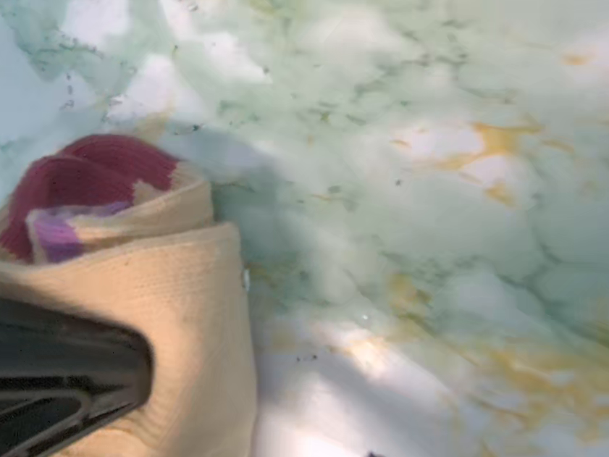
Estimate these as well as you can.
Which is closest to the camera between the spot at pixel (150, 53) and the spot at pixel (576, 339)? Return JSON. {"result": "spot at pixel (576, 339)"}
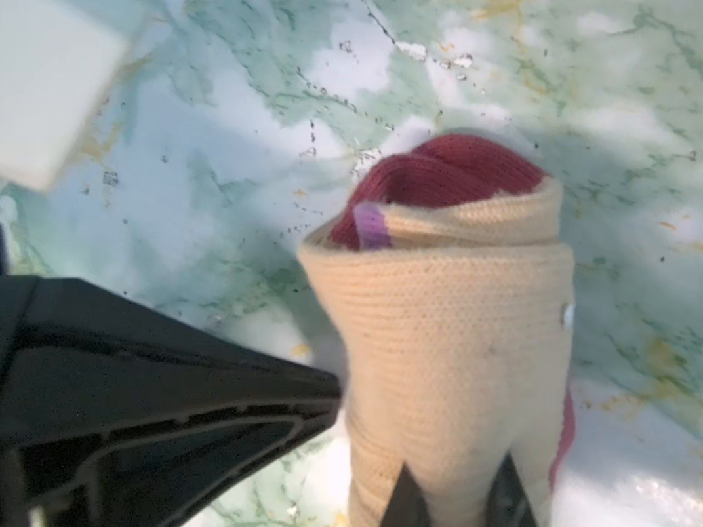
Which is closest to the camera between the spot at pixel (494, 419) and the spot at pixel (233, 168)? Return JSON. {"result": "spot at pixel (494, 419)"}
